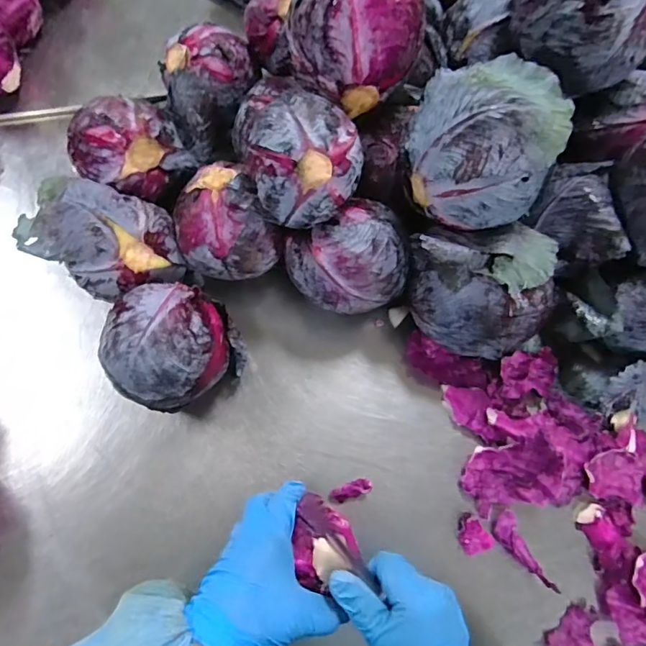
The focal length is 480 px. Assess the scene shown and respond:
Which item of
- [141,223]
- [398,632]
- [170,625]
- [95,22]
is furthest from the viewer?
[95,22]

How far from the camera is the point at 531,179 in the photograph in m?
0.400

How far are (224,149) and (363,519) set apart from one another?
442 millimetres

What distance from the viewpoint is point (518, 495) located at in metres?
0.489

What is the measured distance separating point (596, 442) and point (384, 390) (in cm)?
23.1

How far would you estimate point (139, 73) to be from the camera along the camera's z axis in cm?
63.9

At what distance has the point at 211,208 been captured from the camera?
46.5 centimetres

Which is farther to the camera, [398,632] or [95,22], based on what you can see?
[95,22]

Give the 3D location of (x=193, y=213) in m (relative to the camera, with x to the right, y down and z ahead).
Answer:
(-0.127, -0.107, 0.472)

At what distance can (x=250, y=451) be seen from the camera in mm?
517

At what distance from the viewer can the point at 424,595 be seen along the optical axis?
383mm

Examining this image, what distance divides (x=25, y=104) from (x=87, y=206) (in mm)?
286

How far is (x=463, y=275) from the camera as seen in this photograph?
43.8 cm

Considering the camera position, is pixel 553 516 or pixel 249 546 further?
pixel 553 516

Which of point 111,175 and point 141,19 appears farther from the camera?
point 141,19

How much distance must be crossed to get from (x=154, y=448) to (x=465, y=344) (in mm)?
343

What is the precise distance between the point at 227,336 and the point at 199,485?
0.165m

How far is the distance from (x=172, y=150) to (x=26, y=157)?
0.761 feet

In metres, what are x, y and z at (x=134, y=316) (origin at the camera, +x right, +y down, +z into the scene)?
(-0.169, -0.006, 0.430)

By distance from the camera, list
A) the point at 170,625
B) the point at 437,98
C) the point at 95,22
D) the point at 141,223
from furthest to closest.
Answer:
the point at 95,22, the point at 141,223, the point at 437,98, the point at 170,625

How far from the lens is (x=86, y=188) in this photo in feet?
1.561

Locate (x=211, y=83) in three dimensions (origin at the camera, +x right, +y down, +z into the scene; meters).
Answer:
(-0.119, -0.257, 0.517)

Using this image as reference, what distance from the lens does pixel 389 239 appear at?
461 millimetres
